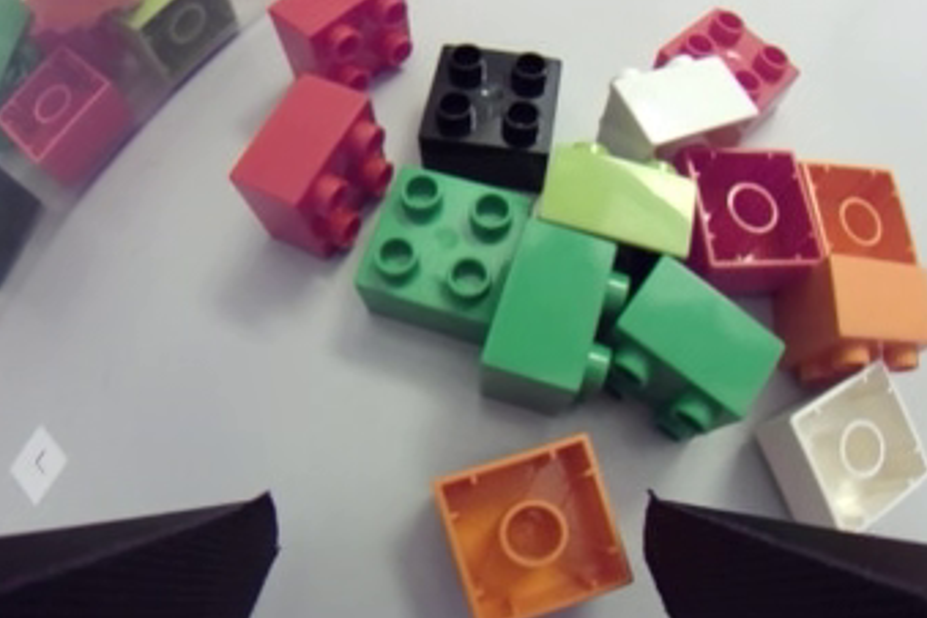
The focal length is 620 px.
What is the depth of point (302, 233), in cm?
14.1
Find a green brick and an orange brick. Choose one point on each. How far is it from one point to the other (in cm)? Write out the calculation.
Green brick: pixel (693, 354), depth: about 11.3 cm
Orange brick: pixel (523, 507), depth: about 11.7 cm
Offset across the image: about 4.4 cm
Depth offset = 11.7 - 11.3 = 0.4 cm
Straight-line distance = sqrt(offset across the image^2 + depth offset^2) = sqrt(4.4^2 + 0.4^2) = 4.4 cm
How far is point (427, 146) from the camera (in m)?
0.14
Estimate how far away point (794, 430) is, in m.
0.12
